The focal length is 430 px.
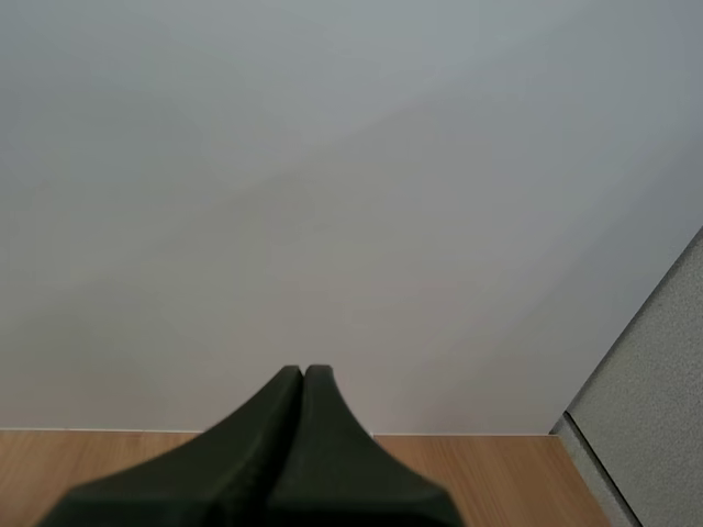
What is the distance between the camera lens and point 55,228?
331 millimetres

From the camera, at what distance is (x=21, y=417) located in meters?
0.459

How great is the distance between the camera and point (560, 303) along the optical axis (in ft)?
1.441

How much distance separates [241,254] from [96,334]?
17.1 cm

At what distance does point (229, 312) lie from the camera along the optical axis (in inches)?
15.74

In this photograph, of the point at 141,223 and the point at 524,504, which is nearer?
the point at 141,223

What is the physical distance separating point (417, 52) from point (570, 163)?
0.158 meters

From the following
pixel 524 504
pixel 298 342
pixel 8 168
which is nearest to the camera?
pixel 8 168

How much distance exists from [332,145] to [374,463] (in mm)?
277

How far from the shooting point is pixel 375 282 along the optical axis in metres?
0.396

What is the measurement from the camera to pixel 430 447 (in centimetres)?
53.9

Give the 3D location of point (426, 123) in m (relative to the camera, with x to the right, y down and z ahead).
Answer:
(0.053, -0.105, 0.310)

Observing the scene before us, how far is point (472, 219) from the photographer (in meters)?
0.364

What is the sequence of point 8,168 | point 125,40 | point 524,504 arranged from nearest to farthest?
point 125,40 → point 8,168 → point 524,504

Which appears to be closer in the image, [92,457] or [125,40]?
[125,40]

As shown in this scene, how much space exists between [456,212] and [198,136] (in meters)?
0.210

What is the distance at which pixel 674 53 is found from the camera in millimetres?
297

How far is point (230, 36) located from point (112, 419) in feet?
1.406

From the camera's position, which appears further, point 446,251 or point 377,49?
point 446,251

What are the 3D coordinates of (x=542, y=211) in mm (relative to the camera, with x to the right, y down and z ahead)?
(163, -49, 367)

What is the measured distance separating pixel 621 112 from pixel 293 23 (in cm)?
24.9

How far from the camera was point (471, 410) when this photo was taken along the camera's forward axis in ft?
1.751

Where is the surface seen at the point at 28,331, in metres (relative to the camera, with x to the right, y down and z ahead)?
(-0.302, 0.058, 0.390)
